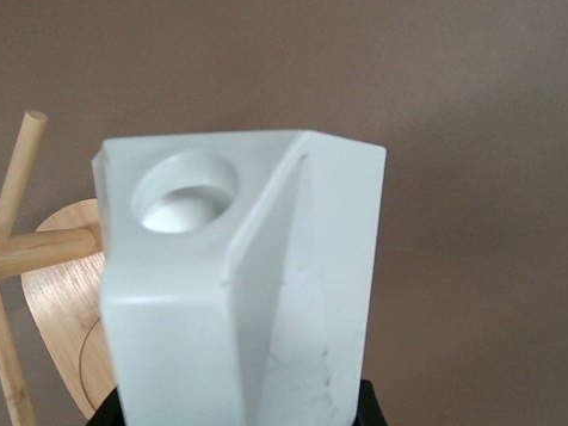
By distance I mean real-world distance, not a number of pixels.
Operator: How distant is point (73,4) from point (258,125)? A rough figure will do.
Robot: They're about 18 centimetres apart.
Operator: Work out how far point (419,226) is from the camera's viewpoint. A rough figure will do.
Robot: It's 39 centimetres away.
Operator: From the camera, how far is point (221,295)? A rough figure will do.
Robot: 8 centimetres.
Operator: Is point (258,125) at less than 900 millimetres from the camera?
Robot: yep
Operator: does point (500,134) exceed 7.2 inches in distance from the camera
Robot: yep
